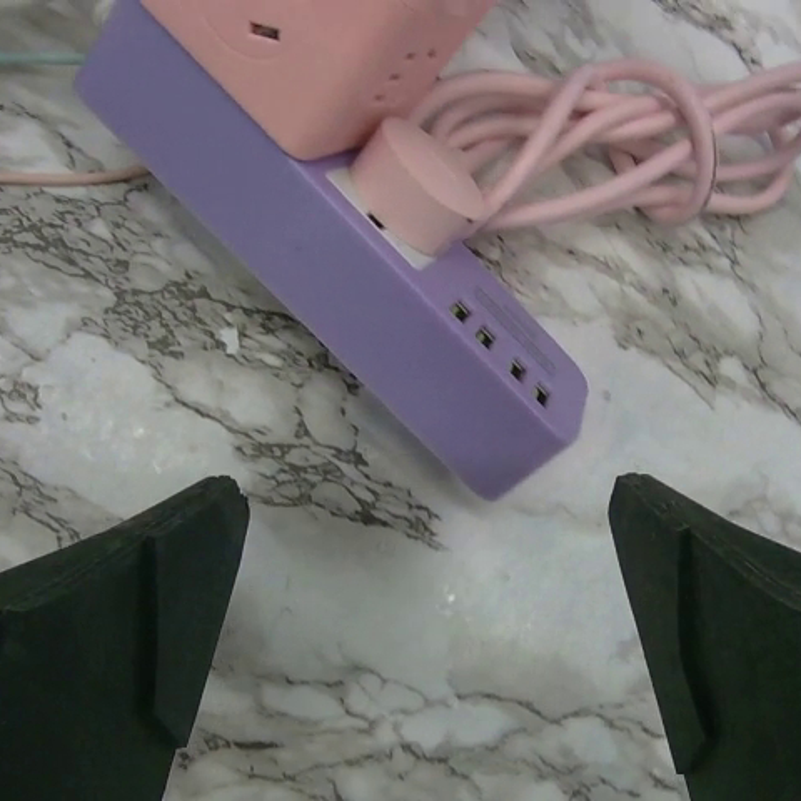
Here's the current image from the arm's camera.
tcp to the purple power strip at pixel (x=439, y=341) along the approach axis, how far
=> 1.5 in
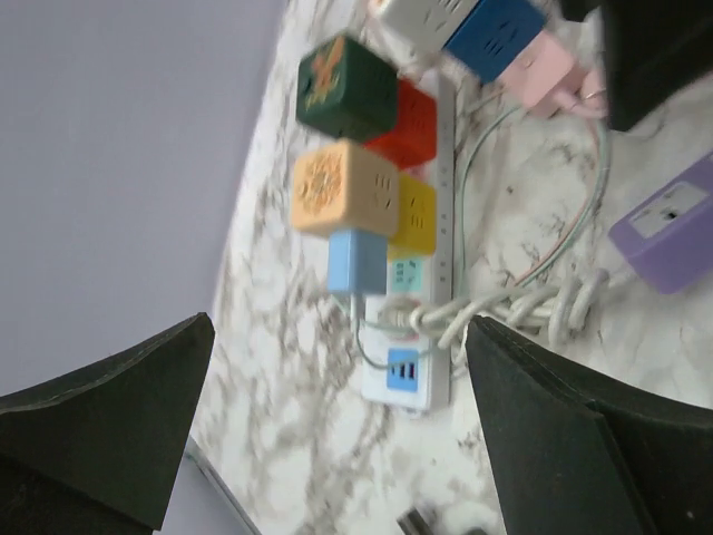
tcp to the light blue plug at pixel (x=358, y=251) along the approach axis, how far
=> 4.6 in
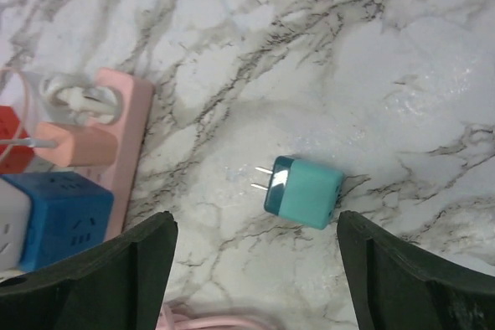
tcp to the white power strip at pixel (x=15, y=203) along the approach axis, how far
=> 1.8 in
